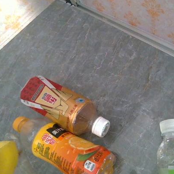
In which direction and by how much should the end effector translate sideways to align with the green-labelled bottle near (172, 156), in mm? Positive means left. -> -90
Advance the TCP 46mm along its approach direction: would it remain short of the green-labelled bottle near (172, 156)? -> Yes
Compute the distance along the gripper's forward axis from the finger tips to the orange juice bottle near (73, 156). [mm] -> 103
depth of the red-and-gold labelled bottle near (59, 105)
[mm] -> 284
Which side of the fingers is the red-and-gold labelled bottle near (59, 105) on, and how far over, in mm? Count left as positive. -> 69
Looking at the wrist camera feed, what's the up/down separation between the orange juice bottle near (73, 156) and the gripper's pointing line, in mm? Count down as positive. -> 123
